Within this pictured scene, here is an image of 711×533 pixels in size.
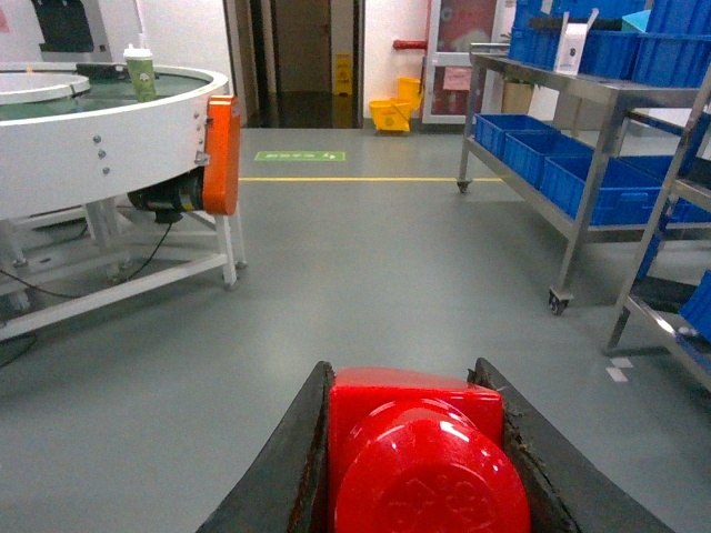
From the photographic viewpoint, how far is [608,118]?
4.894 feet

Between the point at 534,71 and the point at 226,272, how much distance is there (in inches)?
65.82

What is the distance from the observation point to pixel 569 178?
1.83 metres

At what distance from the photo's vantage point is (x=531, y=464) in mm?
68

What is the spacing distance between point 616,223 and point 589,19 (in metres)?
0.89

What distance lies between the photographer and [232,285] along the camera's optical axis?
202.2 cm

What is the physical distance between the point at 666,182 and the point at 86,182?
1713 mm

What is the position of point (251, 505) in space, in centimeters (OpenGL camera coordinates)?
(-1.5, -3.1, -6.1)

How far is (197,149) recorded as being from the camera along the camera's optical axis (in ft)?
5.21

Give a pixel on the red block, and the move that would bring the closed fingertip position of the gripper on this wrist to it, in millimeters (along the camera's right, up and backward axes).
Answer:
(417, 444), offset (-1, -1, 37)

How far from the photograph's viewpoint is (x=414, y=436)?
0.07m

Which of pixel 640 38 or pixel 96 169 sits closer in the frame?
pixel 96 169

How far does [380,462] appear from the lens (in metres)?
0.07

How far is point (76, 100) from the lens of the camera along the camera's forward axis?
1644 mm

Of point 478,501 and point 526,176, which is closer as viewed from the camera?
point 478,501

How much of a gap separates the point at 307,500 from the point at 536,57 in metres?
2.67

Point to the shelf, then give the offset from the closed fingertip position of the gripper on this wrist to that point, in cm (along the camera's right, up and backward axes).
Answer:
(556, 80), offset (80.3, 84.9, -175.0)

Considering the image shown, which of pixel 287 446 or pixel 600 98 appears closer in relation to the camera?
pixel 287 446

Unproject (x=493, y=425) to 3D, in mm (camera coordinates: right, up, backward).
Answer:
(23, -25, -76)
